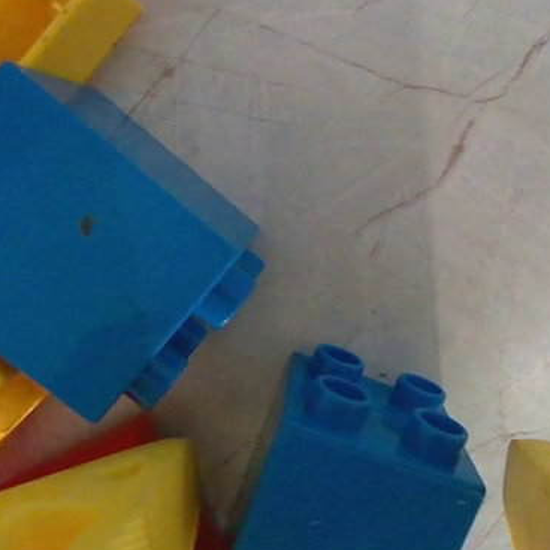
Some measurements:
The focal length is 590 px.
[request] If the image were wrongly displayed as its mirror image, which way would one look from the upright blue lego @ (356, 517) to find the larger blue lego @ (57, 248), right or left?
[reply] right
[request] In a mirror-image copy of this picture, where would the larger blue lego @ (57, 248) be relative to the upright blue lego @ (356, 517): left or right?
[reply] right
